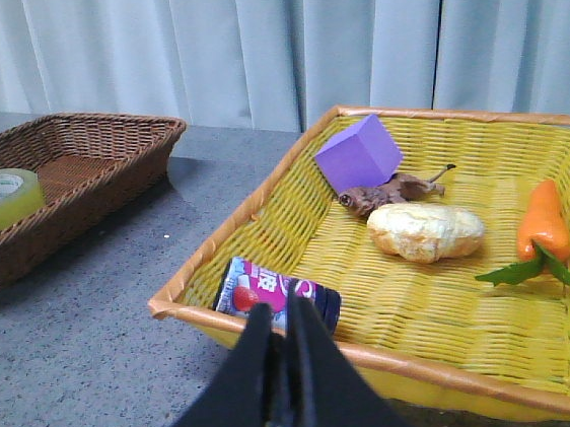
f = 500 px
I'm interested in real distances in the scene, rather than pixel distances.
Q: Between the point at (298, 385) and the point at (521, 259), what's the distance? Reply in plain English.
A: Straight-line distance, the point at (298, 385) to the point at (521, 259): 0.37 metres.
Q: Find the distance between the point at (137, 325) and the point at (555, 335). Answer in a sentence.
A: In the real scene, the point at (137, 325) and the point at (555, 335) are separated by 0.31 metres, point to point.
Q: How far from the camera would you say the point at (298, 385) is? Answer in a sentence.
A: Along the camera's viewing axis, the point at (298, 385) is 0.08 metres out.
